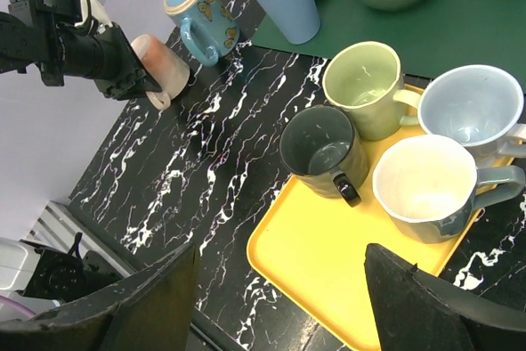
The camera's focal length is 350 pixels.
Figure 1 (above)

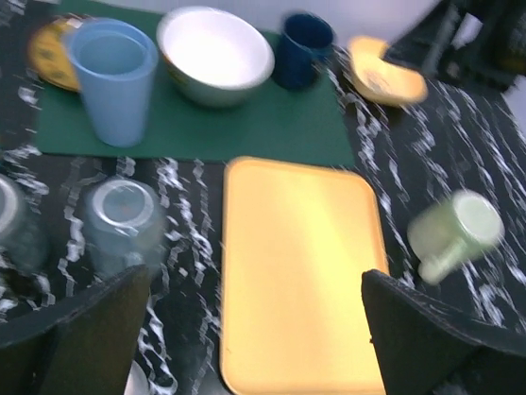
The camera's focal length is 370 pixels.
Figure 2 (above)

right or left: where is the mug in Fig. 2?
right
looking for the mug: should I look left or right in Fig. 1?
right
